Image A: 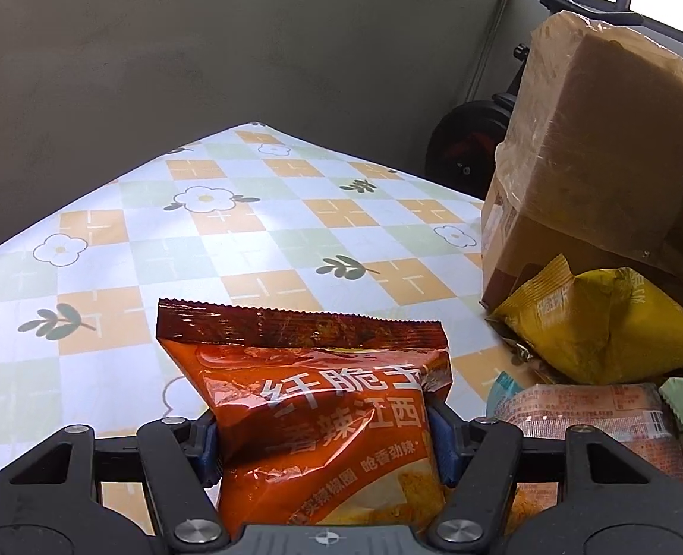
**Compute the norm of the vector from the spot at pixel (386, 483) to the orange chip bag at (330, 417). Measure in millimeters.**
22 millimetres

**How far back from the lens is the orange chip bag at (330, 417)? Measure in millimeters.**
109 millimetres

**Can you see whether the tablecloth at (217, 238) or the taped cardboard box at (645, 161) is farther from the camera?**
The tablecloth

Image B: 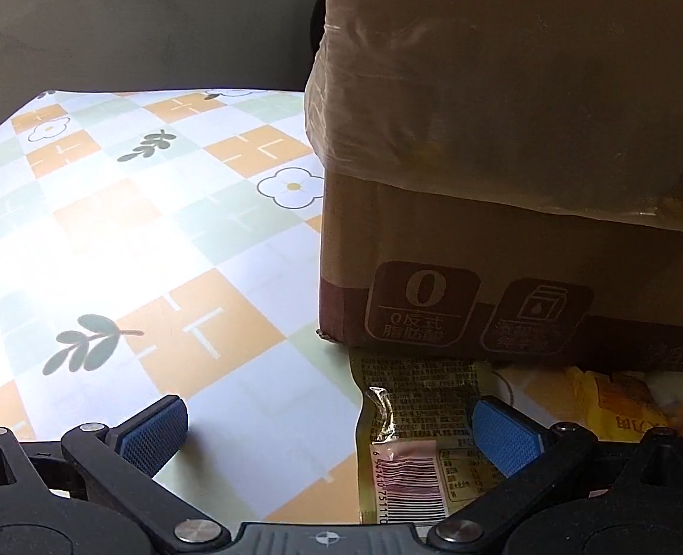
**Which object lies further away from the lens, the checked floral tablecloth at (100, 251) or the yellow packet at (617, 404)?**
The checked floral tablecloth

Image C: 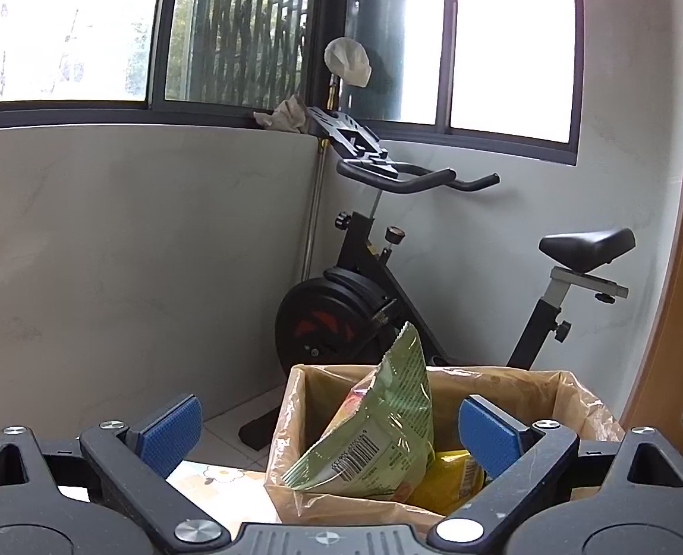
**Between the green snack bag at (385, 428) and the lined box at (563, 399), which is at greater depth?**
The lined box

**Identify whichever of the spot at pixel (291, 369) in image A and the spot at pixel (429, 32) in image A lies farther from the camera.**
The spot at pixel (429, 32) in image A

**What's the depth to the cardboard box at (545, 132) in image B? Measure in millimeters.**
106 millimetres

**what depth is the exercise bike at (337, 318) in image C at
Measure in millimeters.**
1413 millimetres

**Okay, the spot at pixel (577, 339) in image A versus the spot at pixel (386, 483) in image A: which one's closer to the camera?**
The spot at pixel (386, 483) in image A

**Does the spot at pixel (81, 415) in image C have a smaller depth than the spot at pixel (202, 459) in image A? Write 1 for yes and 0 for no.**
0

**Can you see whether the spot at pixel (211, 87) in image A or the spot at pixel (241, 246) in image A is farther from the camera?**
The spot at pixel (211, 87) in image A

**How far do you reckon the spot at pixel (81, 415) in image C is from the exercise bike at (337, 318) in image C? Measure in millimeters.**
839 millimetres

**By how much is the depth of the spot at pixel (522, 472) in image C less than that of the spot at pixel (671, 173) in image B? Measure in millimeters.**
33 millimetres

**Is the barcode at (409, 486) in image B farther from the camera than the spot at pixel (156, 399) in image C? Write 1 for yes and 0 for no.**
0

